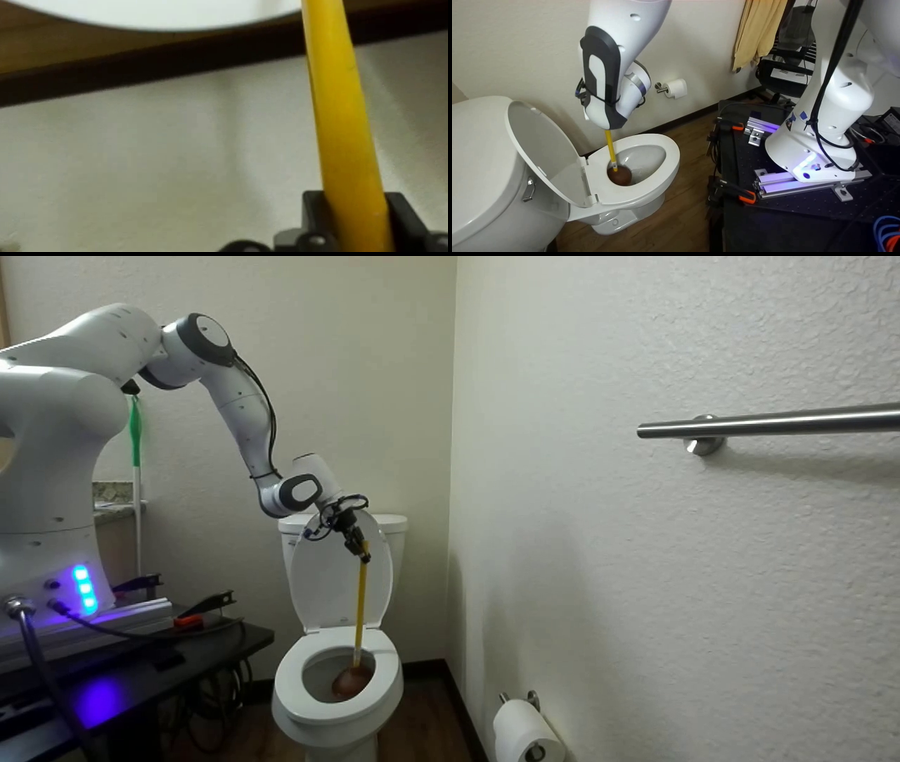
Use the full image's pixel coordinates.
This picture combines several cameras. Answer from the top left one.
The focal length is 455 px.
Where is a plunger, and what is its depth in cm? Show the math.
Pixel: (346, 149)
Edge pixels: (317, 139), (370, 129)
Apparent size = √((370 − 317)² + (139 − 129)²) = 54 px
True size ≈ 2.0 cm
Depth = focal length × true size / apparent size = 455 × 2.0 / 54 = 16.9 cm
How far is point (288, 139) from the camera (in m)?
0.736
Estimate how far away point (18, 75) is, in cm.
92.8
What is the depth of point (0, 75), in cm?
93.7
